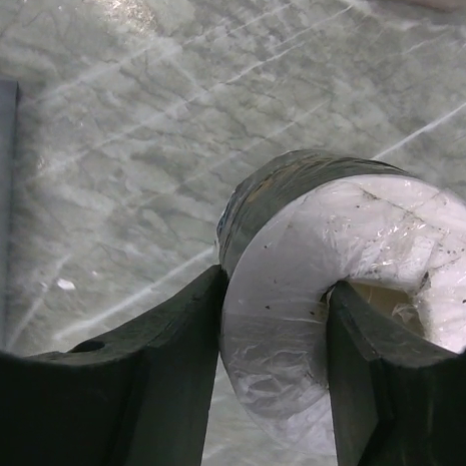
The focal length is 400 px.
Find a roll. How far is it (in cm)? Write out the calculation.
Location: (317, 219)
Opposite edges: (222, 360), (461, 201)
Size in the image = √((461 - 222)² + (360 - 201)²) = 287 px
Physical size ≈ 8.8 cm
Depth = focal length × physical size / size in the image = 400 × 8.8 / 287 = 12.3 cm
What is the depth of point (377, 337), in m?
0.082
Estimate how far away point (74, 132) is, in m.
0.185
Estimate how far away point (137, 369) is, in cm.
6.1
